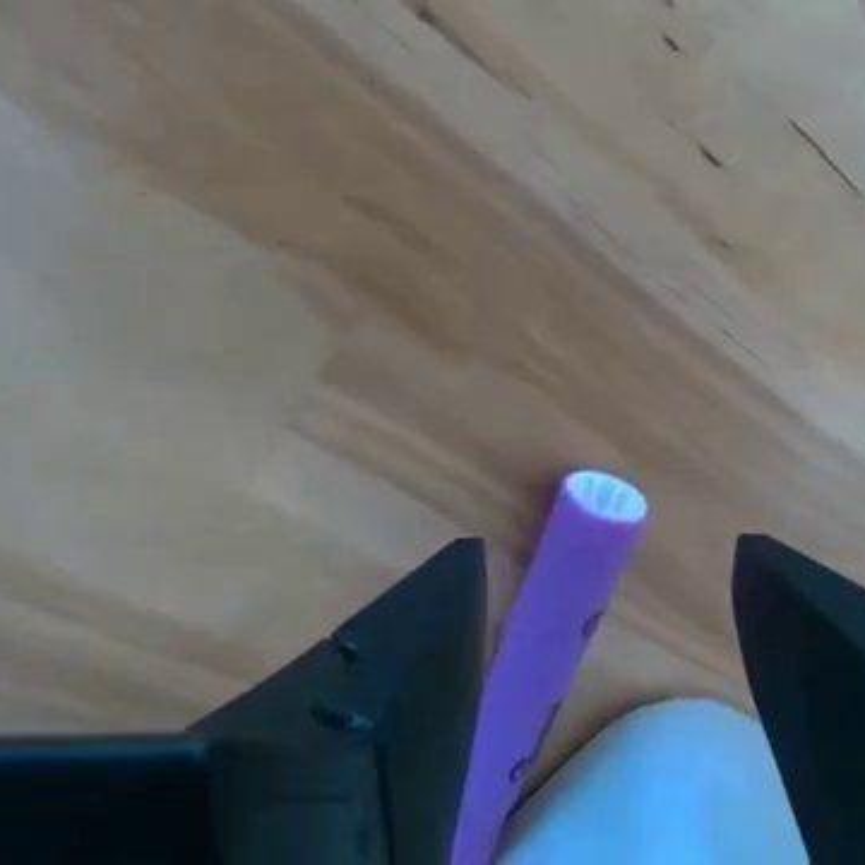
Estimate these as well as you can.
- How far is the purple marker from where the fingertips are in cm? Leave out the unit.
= 4.3
